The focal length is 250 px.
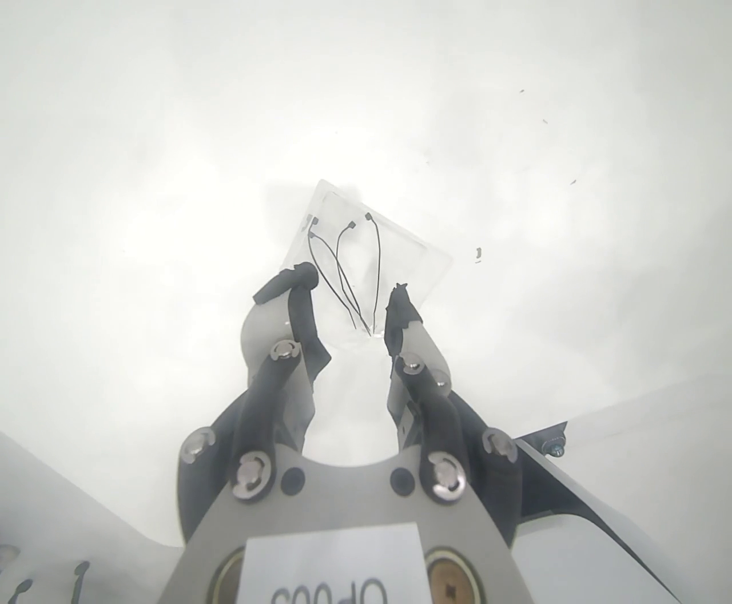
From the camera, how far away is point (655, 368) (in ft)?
0.790

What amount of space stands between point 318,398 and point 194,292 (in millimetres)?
145

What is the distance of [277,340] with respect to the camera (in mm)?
95

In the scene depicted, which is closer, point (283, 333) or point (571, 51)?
point (283, 333)

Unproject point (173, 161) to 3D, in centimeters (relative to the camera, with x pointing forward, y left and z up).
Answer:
(17.4, 12.2, 9.4)

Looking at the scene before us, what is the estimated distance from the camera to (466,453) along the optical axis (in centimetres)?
6.6

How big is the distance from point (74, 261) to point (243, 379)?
158 millimetres

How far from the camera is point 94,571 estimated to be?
1570mm

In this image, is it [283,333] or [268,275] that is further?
[268,275]

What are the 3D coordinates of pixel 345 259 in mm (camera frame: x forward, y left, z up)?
(198, 5, 32)

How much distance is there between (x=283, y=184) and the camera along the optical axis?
0.588ft

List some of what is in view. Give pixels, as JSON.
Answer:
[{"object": "clear tray", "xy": [413, 252]}]

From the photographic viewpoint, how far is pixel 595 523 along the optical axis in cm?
29.2

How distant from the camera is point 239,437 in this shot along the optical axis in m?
0.068

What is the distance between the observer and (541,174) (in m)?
0.180

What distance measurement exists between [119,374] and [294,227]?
8.37 inches

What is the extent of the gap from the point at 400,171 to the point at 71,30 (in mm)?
213

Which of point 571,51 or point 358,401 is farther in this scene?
point 358,401
